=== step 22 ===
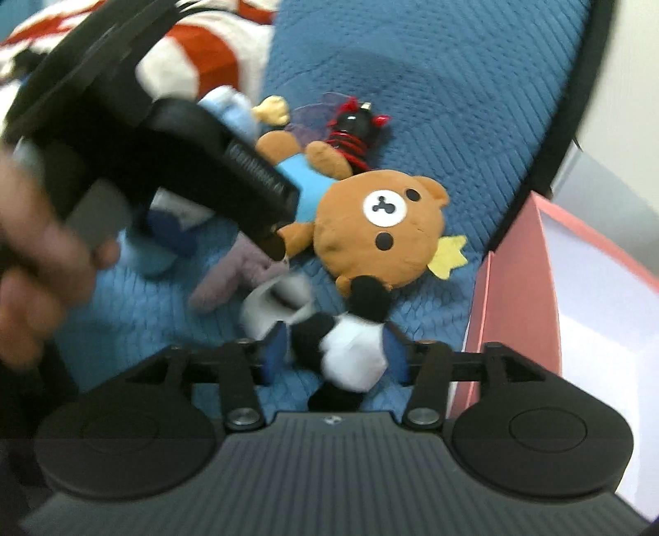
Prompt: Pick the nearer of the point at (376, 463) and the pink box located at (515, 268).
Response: the point at (376, 463)

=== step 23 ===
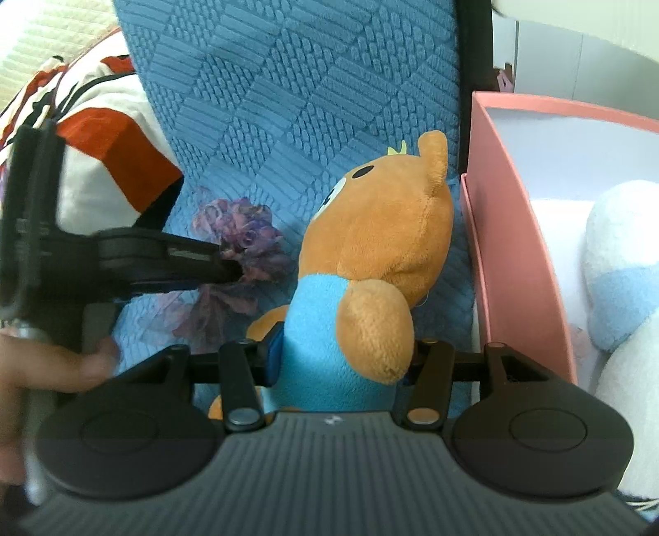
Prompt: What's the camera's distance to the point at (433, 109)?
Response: roughly 237 millimetres

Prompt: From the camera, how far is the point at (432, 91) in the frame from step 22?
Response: roughly 276 millimetres

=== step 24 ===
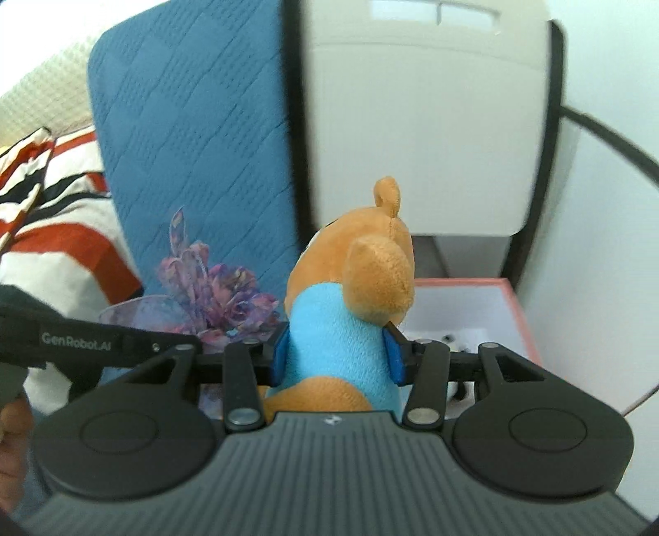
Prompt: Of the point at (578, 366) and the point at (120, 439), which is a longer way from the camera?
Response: the point at (578, 366)

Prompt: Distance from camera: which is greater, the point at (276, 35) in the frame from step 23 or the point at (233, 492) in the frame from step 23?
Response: the point at (276, 35) in the frame from step 23

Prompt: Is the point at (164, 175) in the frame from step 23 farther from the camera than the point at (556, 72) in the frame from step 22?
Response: yes

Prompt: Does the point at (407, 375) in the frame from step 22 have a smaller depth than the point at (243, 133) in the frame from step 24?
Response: yes

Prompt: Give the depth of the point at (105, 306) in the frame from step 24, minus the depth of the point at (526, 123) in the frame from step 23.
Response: 277 millimetres

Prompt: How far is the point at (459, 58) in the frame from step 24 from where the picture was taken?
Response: roughly 265 millimetres

